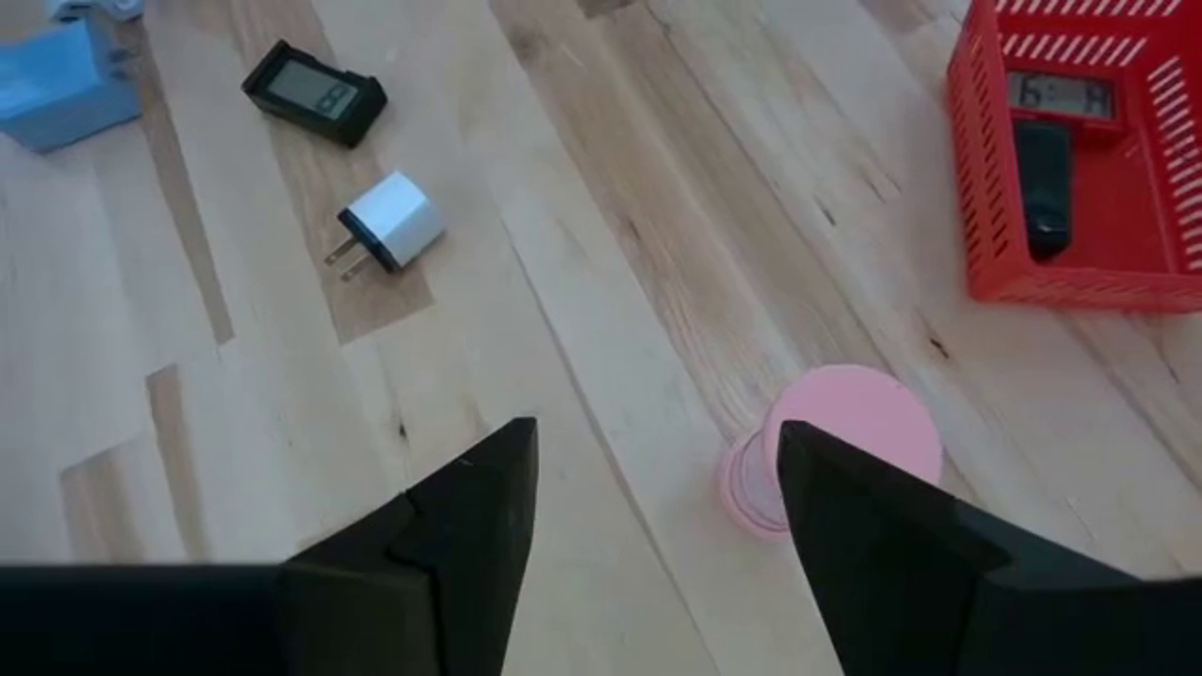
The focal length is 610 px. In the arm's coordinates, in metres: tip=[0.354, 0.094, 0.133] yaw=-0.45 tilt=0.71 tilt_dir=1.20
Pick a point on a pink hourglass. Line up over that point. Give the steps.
Pink hourglass: at (868, 410)
Where the gripper would land: (652, 507)
Gap right in the image ≈ 0.054 m
Gap up in the image ≈ 0.016 m
Image right, in the arm's axes = (cos(yaw), sin(yaw)) = (cos(-0.45), sin(-0.45)) = (0.900, -0.435)
Image up, in the arm's axes = (-sin(yaw), cos(yaw)) = (0.435, 0.900)
Move = gap right × image right + gap up × image up = 0.054 × (0.900, -0.435) + 0.016 × (0.435, 0.900) = (0.056, -0.009) m
Goal = tip + move = (0.354, 0.094) + (0.056, -0.009) = (0.410, 0.085) m
Length of the move = √(0.056² + (-0.009)²) = 0.057 m
Lined up before moving (within 0.02 m)? 0.057 ≥ 0.02, so no
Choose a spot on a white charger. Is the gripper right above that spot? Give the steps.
White charger: at (385, 224)
Where the gripper would land: (652, 507)
Gap right in the image ≈ -0.110 m
Gap up in the image ≈ 0.115 m
Image right, in the arm's axes = (cos(yaw), sin(yaw)) = (cos(-0.45), sin(-0.45)) = (0.900, -0.435)
Image up, in the arm's axes = (-sin(yaw), cos(yaw)) = (0.435, 0.900)
Move = gap right × image right + gap up × image up = -0.110 × (0.900, -0.435) + 0.115 × (0.435, 0.900) = (-0.049, 0.151) m
Goal = tip + move = (0.354, 0.094) + (-0.049, 0.151) = (0.305, 0.245) m
Length of the move = √((-0.049)² + 0.151²) = 0.159 m
Lined up (within 0.02 m)? 0.159 ≥ 0.02, so no
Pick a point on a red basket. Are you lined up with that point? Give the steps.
Red basket: at (1109, 160)
Where the gripper would land: (652, 507)
Gap right in the image ≈ 0.216 m
Gap up in the image ≈ 0.154 m
Image right, in the arm's axes = (cos(yaw), sin(yaw)) = (cos(-0.45), sin(-0.45)) = (0.900, -0.435)
Image up, in the arm's axes = (-sin(yaw), cos(yaw)) = (0.435, 0.900)
Move = gap right × image right + gap up × image up = 0.216 × (0.900, -0.435) + 0.154 × (0.435, 0.900) = (0.261, 0.045) m
Goal = tip + move = (0.354, 0.094) + (0.261, 0.045) = (0.615, 0.139) m
Length of the move = √(0.261² + 0.045²) = 0.265 m
Lined up (within 0.02 m)? 0.265 ≥ 0.02, so no
